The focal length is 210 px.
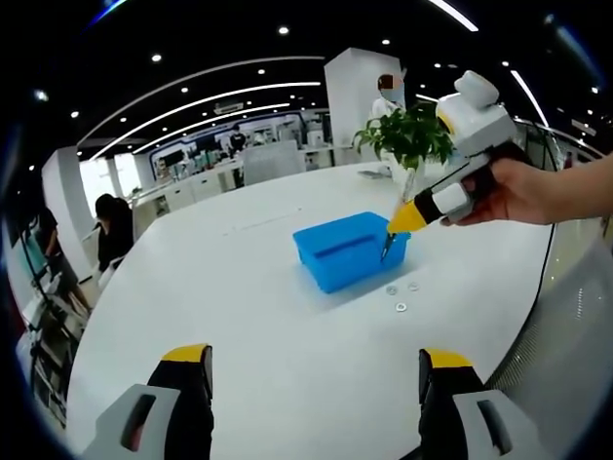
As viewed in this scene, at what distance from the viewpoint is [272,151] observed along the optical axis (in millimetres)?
1638

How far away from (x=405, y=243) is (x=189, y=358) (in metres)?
0.328

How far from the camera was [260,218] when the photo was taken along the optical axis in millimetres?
608

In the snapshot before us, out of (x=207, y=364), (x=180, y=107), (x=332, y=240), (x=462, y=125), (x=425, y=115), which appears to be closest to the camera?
(x=207, y=364)

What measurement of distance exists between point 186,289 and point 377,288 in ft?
1.156

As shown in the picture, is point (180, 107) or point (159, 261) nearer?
point (159, 261)

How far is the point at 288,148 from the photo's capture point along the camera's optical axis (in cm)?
168.2

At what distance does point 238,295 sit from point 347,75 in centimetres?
343.7

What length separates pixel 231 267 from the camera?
0.397 metres

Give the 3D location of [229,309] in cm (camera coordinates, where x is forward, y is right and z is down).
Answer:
(28.9, -12.2, 12.2)

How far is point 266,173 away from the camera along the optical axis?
164.3 cm

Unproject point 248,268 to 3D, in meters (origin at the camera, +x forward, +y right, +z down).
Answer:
(0.384, -0.114, 0.073)

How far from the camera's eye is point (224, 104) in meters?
4.230

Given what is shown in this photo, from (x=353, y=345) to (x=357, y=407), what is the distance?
0.258ft

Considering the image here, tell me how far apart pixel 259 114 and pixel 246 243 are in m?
5.234

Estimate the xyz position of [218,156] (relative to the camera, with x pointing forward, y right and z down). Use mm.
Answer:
(4698, -2238, -1909)

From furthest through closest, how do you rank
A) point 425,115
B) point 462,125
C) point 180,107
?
point 180,107, point 425,115, point 462,125

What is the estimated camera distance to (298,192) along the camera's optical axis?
2.626 ft

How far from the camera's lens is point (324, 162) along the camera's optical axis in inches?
154.00

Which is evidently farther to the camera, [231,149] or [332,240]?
[231,149]

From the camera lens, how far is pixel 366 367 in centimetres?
17.7

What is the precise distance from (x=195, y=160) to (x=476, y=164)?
557.6cm

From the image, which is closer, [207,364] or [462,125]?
[207,364]
